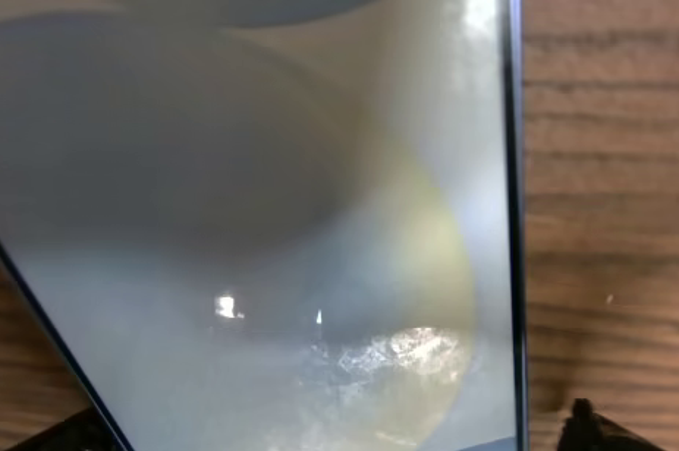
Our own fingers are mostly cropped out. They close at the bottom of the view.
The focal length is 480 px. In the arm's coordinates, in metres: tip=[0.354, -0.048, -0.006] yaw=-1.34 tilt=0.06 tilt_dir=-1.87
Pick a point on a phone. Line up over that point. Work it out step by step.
Phone: pixel (230, 161)
Where the gripper would land: (341, 416)
Error right in the image ≈ -0.016 m
Error up in the image ≈ 0.054 m
Image right, in the arm's axes = (cos(yaw), sin(yaw)) = (cos(-1.34), sin(-1.34)) = (0.229, -0.973)
Image up, in the arm's axes = (-sin(yaw), cos(yaw)) = (0.973, 0.229)
Move = error right × image right + error up × image up = -0.016 × (0.229, -0.973) + 0.054 × (0.973, 0.229) = (0.049, 0.028) m
Target = tip + move = (0.354, -0.048) + (0.049, 0.028) = (0.403, -0.020) m
Distance to move = √(0.049² + 0.028²) = 0.056 m
Lined up before the move (within 0.02 m)? 0.056 ≥ 0.02, so no
